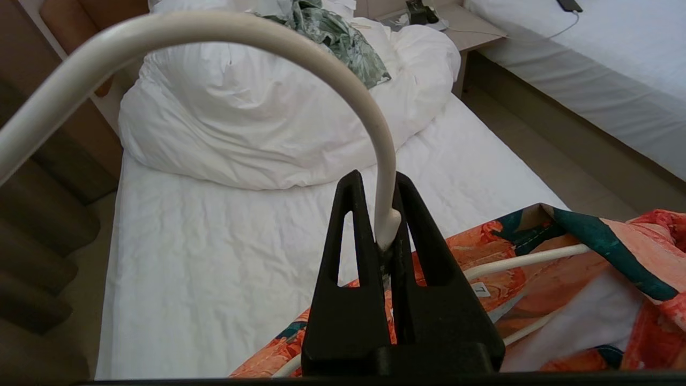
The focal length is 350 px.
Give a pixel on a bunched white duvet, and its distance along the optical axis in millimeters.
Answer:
[257,123], 929 millimeters

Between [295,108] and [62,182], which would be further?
[62,182]

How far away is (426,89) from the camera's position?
3.543 ft

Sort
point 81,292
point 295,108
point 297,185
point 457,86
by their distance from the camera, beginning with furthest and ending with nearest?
point 457,86
point 81,292
point 297,185
point 295,108

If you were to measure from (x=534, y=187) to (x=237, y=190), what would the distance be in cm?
83.9

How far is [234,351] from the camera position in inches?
29.04

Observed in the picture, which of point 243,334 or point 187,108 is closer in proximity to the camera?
point 243,334

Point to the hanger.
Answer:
(383, 176)

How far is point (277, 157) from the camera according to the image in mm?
971

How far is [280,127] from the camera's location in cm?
93.1

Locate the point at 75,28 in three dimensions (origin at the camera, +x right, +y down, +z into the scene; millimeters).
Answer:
(-922, -593, 1189)

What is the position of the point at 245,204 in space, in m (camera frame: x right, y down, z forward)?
(-0.283, 0.014, 1.018)

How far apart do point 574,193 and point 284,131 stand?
1398mm

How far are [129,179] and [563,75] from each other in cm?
173.4

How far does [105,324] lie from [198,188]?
0.43 meters

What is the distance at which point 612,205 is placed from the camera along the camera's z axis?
1516 millimetres

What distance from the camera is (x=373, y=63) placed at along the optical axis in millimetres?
957

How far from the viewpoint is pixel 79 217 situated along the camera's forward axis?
157.6cm

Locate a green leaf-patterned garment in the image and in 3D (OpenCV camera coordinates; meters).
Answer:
(332,37), at (-0.028, -0.420, 0.901)

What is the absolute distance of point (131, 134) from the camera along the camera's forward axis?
110.3 cm
